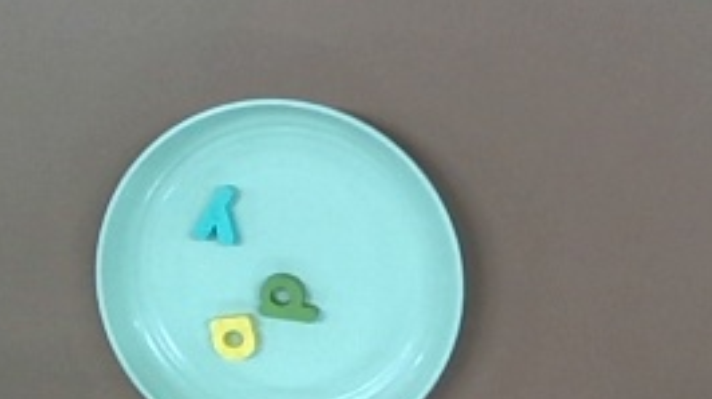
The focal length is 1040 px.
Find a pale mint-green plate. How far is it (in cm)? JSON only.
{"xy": [335, 212], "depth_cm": 56.6}
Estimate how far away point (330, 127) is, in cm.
54.8
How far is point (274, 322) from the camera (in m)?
0.578
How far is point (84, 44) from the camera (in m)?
0.563
